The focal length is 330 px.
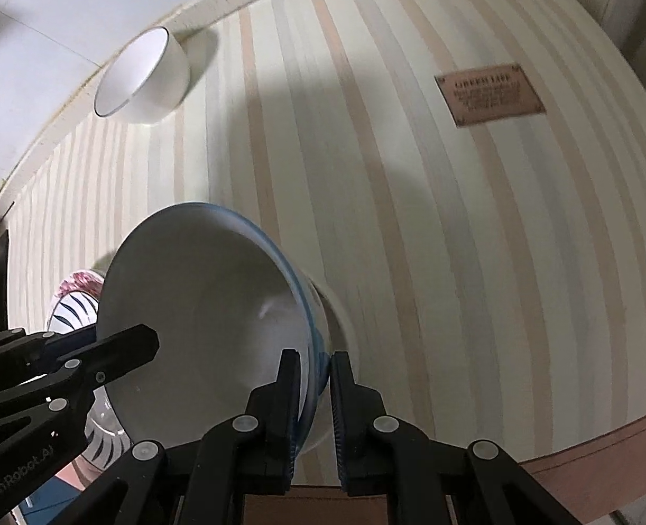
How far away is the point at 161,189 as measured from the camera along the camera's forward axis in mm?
274

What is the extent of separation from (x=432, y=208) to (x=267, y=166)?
0.406 ft

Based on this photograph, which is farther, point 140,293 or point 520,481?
point 140,293

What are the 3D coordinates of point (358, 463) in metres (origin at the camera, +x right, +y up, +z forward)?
(0.009, -0.048, 0.068)

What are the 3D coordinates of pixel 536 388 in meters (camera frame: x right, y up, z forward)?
(0.132, -0.075, 0.159)

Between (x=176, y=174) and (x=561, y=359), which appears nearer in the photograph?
(x=561, y=359)

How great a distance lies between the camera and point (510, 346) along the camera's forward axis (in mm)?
168

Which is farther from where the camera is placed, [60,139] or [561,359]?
[60,139]

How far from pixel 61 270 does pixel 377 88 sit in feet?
1.394

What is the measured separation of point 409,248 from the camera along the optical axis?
0.196m

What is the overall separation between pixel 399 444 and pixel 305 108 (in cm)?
23.3

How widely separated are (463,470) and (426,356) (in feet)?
0.416

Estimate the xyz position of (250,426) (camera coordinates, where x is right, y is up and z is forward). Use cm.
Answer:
(-1.8, -4.2, 7.4)

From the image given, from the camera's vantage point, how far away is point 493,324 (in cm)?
17.4

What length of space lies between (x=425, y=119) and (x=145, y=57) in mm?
325

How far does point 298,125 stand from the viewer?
23.3 cm

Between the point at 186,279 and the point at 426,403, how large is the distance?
0.518ft

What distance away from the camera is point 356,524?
18.5 cm

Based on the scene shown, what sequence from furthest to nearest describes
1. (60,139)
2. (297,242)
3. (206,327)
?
1. (60,139)
2. (297,242)
3. (206,327)

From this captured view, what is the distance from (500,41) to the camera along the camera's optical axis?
0.615 ft

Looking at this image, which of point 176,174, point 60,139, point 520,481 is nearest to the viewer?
point 520,481

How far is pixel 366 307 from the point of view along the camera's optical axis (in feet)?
0.659

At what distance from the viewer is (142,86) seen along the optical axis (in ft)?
0.783
